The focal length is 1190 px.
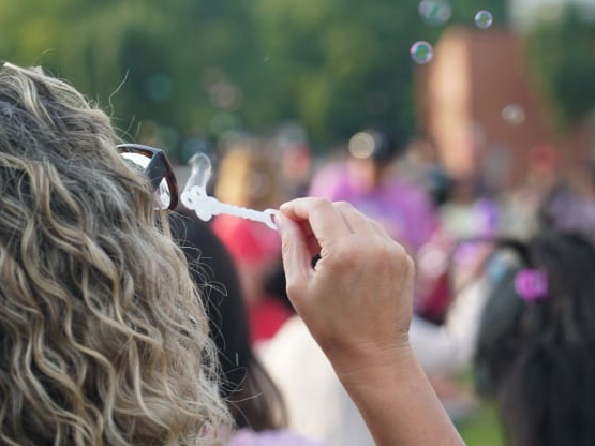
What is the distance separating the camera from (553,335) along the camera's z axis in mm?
2756

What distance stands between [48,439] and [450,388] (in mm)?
4026

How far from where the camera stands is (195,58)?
64432mm

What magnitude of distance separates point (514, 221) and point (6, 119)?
1219 cm

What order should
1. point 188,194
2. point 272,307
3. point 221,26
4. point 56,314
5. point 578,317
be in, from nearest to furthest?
point 56,314
point 188,194
point 578,317
point 272,307
point 221,26

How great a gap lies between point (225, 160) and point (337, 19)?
1873 inches

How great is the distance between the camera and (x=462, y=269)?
355 inches

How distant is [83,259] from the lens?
1.27 metres

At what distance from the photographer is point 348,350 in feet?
4.45

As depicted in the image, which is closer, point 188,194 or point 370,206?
point 188,194

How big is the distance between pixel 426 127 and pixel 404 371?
44794 mm

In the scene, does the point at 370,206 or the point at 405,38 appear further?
the point at 405,38

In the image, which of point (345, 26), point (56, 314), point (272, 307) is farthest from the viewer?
point (345, 26)

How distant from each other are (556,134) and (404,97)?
57.7 feet

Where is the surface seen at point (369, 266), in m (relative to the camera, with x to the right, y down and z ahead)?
(0.08, 0.05, 1.32)

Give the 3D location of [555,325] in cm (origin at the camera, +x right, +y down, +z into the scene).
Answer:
(61, 24, 277)

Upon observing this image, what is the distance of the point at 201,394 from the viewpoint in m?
1.41

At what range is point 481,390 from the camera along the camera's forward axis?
303 cm

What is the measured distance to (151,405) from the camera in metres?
1.30

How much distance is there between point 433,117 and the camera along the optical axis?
46354mm

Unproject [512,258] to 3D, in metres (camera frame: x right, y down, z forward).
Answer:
(0.60, 0.10, 3.28)

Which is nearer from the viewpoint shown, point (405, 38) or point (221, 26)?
point (405, 38)

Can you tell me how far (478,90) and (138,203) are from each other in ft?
133
